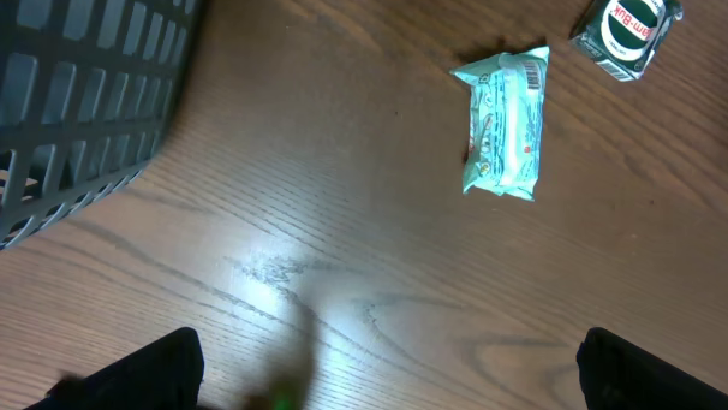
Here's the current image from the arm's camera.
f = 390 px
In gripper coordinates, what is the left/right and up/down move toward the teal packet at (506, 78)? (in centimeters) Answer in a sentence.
Aligning the claw with the teal packet at (506, 78) in the tool frame takes 9.1 centimeters right and 3.4 centimeters up.
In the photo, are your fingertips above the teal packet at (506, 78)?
No.
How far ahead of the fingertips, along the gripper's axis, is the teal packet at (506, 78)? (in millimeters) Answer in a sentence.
The along-axis distance from the fingertips to the teal packet at (506, 78) works out to 244 millimeters.
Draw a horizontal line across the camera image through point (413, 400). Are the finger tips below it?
No.
